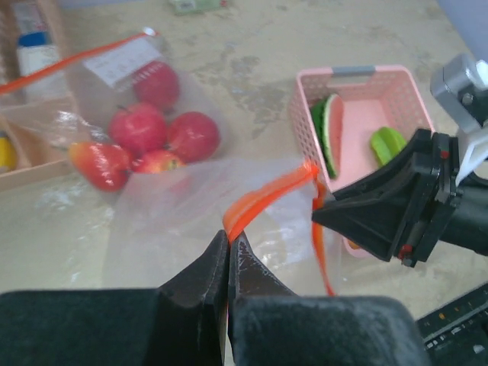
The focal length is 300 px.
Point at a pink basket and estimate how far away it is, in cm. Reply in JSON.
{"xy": [380, 95], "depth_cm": 55.6}
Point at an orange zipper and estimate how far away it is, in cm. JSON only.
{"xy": [23, 81], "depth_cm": 41.5}
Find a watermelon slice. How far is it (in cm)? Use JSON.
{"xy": [328, 112], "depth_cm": 46.9}
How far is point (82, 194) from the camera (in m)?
0.43
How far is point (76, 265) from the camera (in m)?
0.40
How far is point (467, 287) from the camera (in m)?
0.48
